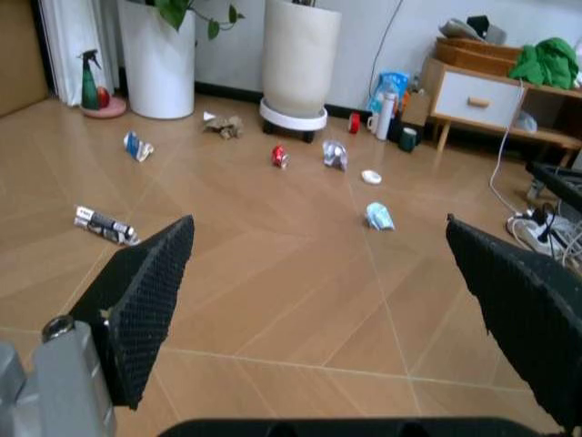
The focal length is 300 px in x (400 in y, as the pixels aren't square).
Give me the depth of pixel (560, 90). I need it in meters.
1.633
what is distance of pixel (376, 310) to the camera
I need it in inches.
31.6
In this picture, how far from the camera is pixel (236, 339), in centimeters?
67.7
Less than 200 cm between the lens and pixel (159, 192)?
Yes.
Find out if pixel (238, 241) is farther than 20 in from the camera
Yes.
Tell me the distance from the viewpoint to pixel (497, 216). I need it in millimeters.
1312
